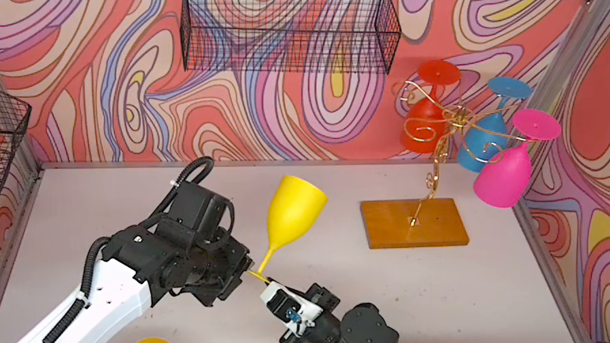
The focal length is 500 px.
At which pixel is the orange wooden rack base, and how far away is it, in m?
(418, 222), 1.106 m
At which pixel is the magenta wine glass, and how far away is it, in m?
(493, 186), 0.935 m
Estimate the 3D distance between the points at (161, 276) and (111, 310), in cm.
7.0
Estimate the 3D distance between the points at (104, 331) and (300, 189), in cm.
39.8
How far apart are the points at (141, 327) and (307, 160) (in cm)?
60.3
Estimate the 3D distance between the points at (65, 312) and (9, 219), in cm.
79.3
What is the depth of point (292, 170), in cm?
127.5
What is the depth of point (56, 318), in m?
0.473
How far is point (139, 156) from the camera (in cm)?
126.4
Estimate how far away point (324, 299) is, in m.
0.705
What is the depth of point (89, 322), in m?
0.477
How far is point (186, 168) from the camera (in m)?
0.618
